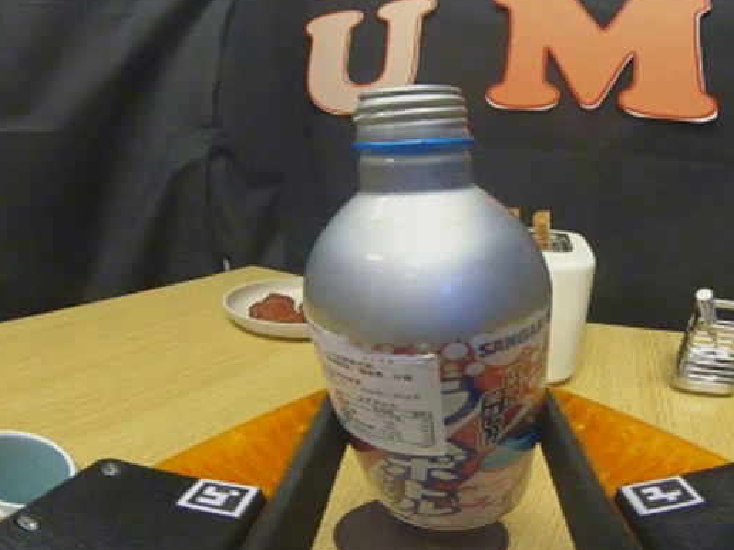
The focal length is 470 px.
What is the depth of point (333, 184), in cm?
97.4
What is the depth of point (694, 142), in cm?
62.6
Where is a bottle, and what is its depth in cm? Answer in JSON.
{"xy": [426, 276], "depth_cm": 10.0}
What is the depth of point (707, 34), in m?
0.579
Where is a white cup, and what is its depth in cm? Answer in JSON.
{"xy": [571, 262], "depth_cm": 44.0}
